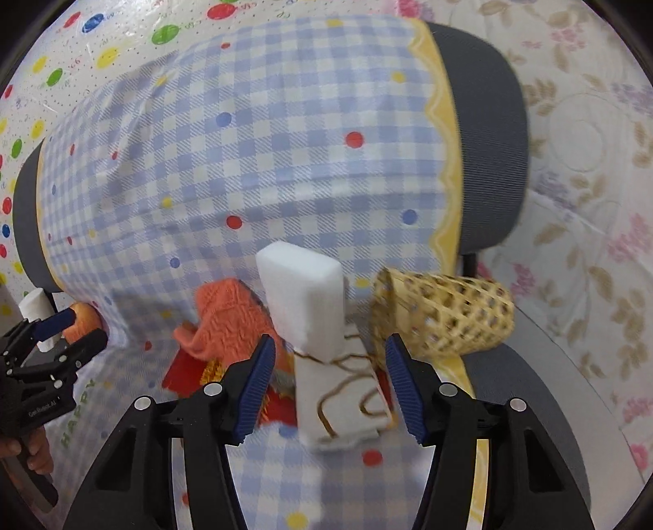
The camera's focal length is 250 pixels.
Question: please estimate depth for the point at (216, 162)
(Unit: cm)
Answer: 19.1 cm.

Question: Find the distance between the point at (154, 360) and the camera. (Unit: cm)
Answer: 25.1 cm.

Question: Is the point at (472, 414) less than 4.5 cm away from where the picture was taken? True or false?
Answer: False.

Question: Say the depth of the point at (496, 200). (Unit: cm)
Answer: 20.0 cm.

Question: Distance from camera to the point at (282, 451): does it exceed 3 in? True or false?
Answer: True.

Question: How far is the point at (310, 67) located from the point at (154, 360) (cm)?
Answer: 36.6 cm.

